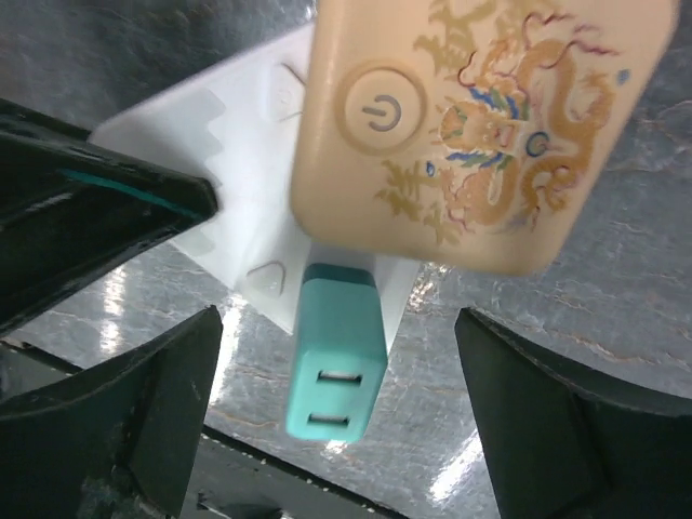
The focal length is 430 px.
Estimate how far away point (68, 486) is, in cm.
7.0
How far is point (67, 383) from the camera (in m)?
0.088
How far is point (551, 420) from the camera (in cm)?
8.1
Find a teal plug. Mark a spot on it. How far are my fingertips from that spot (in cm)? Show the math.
Where the fingertips would meet: at (338, 320), depth ≈ 14.9 cm
Teal plug: at (340, 367), depth ≈ 12.0 cm
Forward = object depth − fingertip depth = 12.0 − 14.9 = -2.9 cm
Right of the fingertips ≈ 0.1 cm
Down from the fingertips ≈ 0.9 cm
Straight-line distance = √(forward² + right² + down²) = √((-2.9)² + 0.1² + 0.9²) = 3.0 cm
